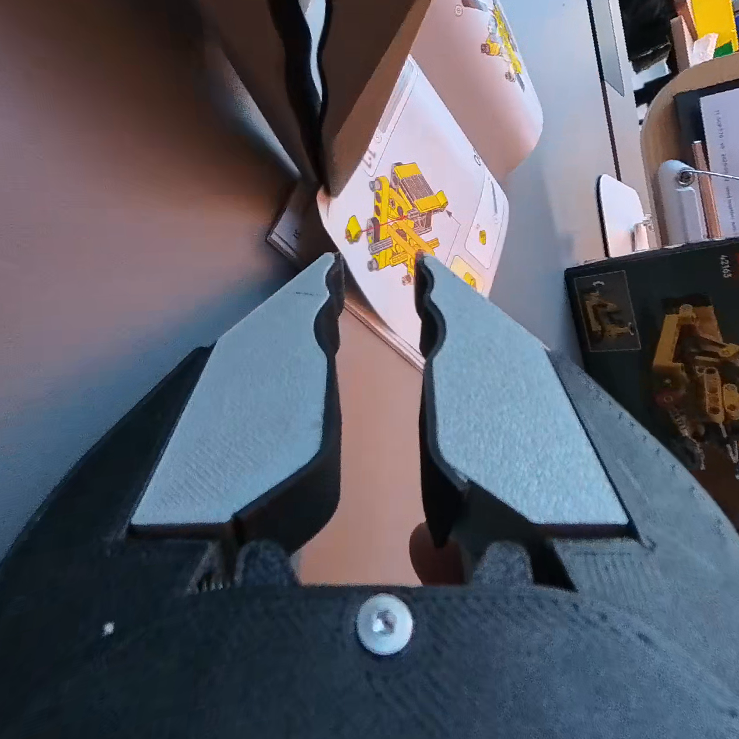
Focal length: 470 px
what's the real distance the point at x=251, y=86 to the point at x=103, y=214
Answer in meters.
Approximately 0.050 m.
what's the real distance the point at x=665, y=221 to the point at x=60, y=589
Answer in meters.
Approximately 0.380 m.
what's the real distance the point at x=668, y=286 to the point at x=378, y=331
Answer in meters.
Approximately 0.213 m.
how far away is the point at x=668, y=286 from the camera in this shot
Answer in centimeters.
Looks like 27.8 cm.
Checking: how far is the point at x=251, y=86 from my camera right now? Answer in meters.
Estimated at 0.115 m.
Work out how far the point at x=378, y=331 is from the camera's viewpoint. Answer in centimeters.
The camera is 16.8 cm from the point at x=378, y=331.
